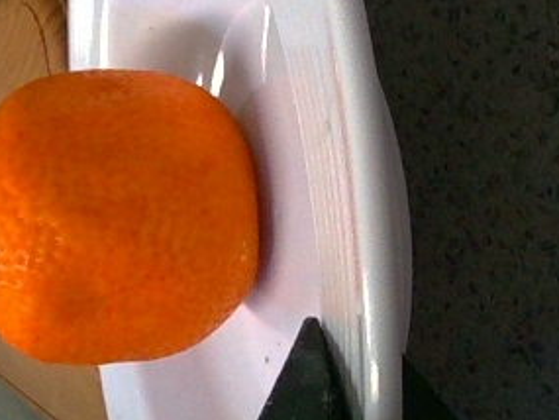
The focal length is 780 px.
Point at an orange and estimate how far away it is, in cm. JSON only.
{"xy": [106, 216], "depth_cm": 14.9}
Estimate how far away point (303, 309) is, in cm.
16.7
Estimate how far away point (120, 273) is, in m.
0.150
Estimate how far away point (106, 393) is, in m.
0.234
